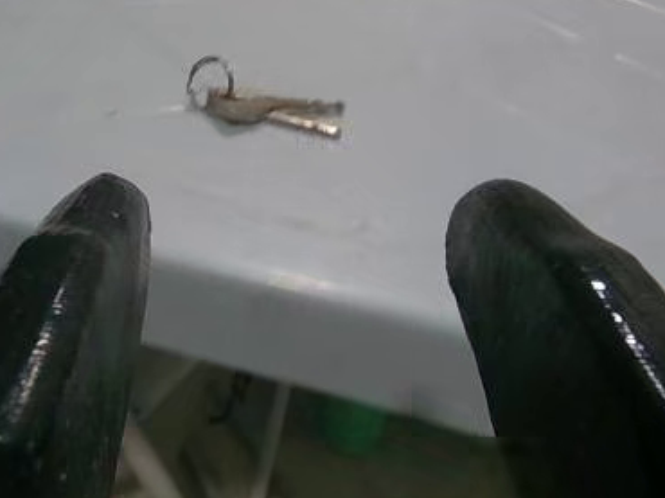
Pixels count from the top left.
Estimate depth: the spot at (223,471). 925 millimeters
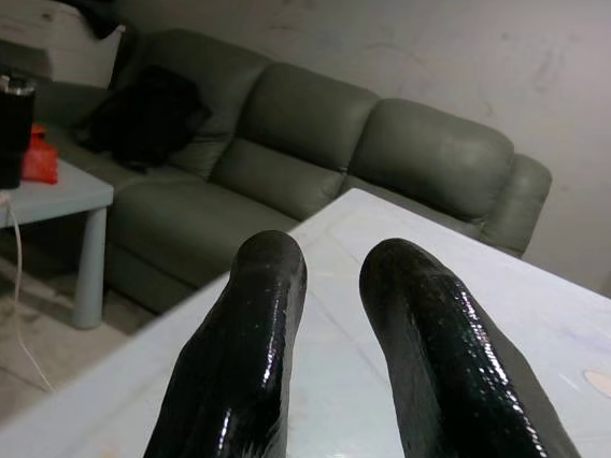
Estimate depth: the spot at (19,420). 215 millimeters
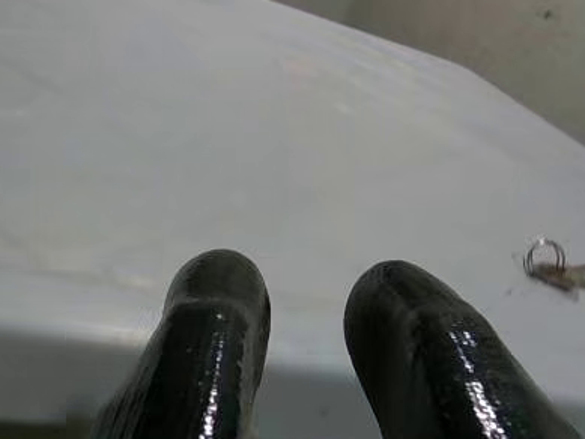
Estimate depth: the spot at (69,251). 214 millimeters
